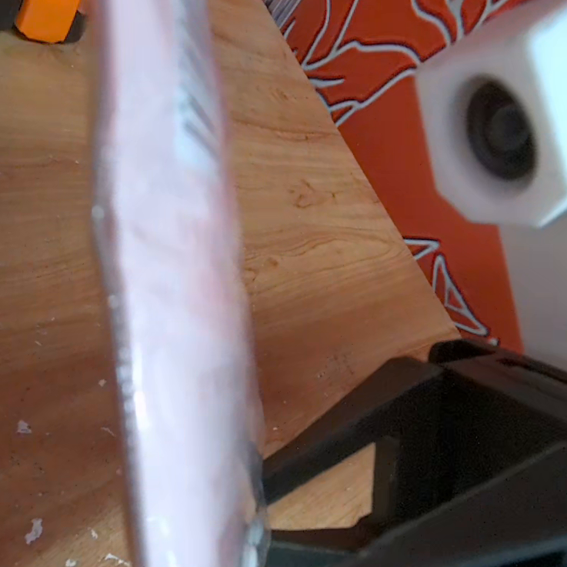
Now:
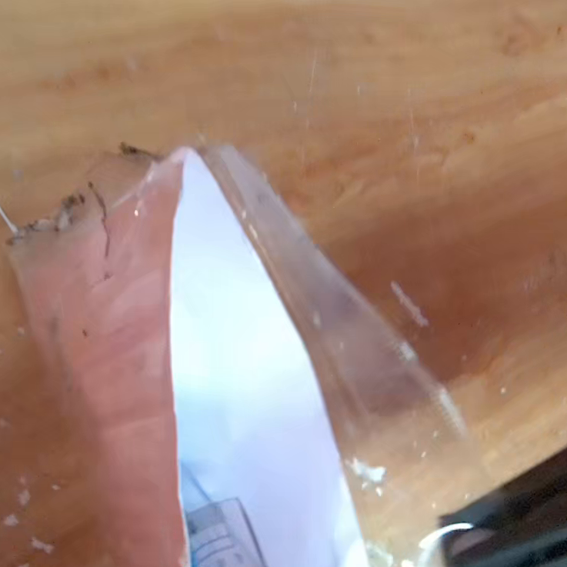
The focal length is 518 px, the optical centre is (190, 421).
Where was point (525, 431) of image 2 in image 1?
[322, 488]
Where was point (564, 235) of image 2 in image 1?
[343, 341]
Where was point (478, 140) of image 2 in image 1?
[279, 265]
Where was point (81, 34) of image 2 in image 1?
out of view
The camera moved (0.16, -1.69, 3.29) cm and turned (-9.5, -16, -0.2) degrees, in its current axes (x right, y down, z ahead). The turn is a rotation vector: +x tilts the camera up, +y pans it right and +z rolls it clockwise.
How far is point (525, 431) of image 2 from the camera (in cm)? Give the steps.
Same point in image 1: (322, 488)
Lens distortion: small
Without the rotation = (322, 488) rotated by (9.5, 16, 0.2) degrees = (491, 405)
Parallax in x = 491 − 525 = -34 px
Pixels from centre = 491 − 190 = 301 px
Depth = (focal length × move right − pixels from centre × move ahead) / parallax = (518 × 0.16 − 301 × 3.29) / (-34) = (82.88 − 990.29) / (-34) = -907.41 / (-34) = 26.7 cm
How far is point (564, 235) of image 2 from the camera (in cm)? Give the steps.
Same point in image 1: (343, 341)
Lens distortion: small, but non-square pixels can throw off triangulation
Depth by eye ≈ 31.5 cm
